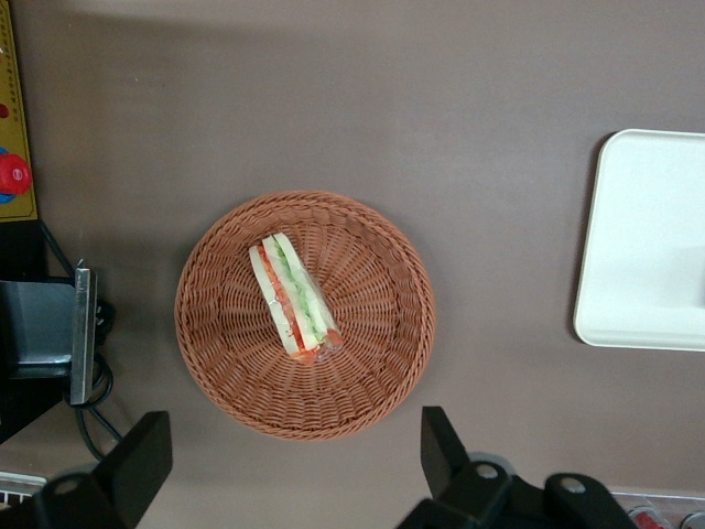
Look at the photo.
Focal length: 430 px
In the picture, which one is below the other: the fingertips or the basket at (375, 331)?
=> the fingertips
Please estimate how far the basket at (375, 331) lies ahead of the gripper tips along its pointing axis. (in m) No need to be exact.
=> approx. 0.36 m
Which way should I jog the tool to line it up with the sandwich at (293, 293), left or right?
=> left
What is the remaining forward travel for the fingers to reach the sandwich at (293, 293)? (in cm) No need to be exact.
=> approx. 27 cm
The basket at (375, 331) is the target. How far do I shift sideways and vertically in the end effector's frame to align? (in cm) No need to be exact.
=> 4 cm right, 8 cm down
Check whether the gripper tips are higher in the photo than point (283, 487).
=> yes
